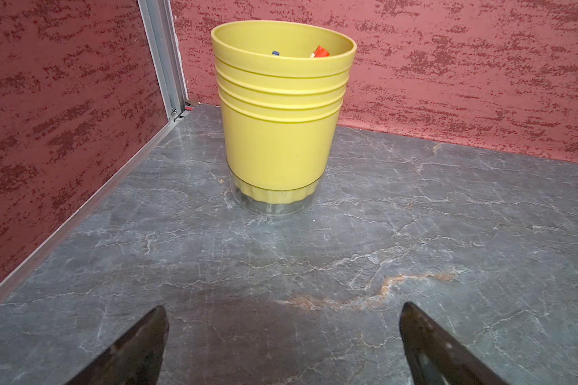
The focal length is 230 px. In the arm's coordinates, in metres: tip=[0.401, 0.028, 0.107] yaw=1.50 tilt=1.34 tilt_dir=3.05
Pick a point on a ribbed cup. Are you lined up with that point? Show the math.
Ribbed cup: pixel (277, 121)
Going straight down, the gripper lands at: (272, 380)
Error right in the image ~ -0.007 m, ignoring height (the point only appears right of the landing spot because of the viewpoint)
Error up in the image ~ 0.123 m
Image right, in the arm's axes = (cos(yaw), sin(yaw)) = (cos(1.50), sin(1.50)) = (0.071, 0.997)
Image up, in the arm's axes = (-sin(yaw), cos(yaw)) = (-0.997, 0.071)
Move = error right * image right + error up * image up = -0.007 * (0.071, 0.997) + 0.123 * (-0.997, 0.071) = (-0.123, 0.002) m
Goal = tip + move = (0.401, 0.028) + (-0.123, 0.002) = (0.278, 0.030) m
Length of the move = sqrt((-0.123)**2 + 0.002**2) = 0.123 m
Lined up (within 0.02 m)? 0.123 >= 0.02, so no
